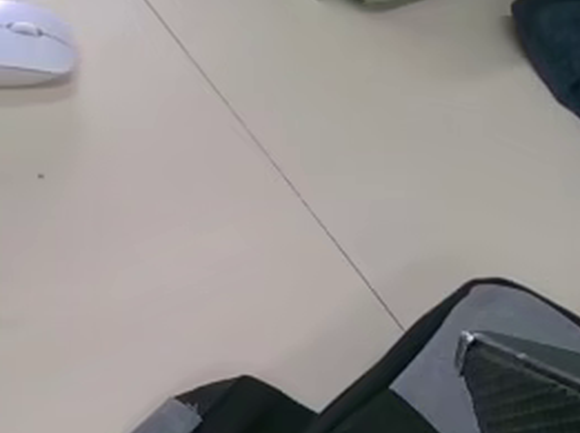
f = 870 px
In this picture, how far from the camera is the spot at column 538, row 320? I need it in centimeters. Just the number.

39.8

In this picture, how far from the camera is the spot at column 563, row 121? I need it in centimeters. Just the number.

59.2

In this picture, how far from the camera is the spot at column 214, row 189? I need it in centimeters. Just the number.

46.5

